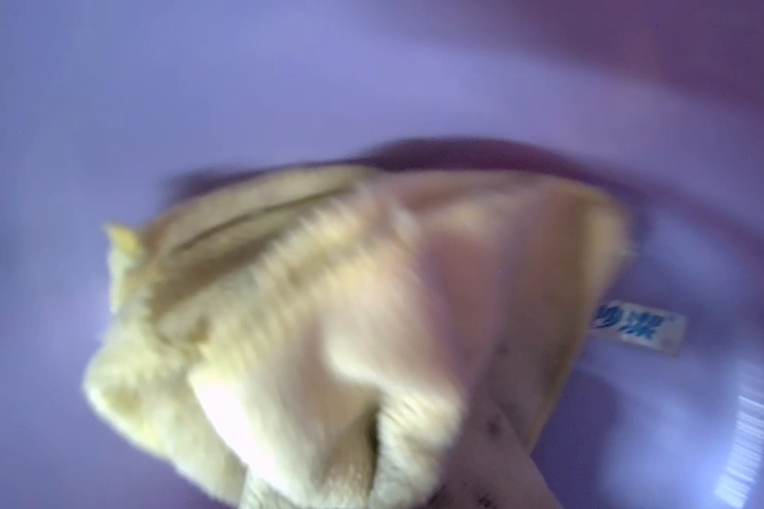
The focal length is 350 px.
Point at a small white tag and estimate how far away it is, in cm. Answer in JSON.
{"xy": [626, 322], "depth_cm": 13.8}
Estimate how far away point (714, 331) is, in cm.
13.1
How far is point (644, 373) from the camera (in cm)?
13.9
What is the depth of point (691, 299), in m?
0.13
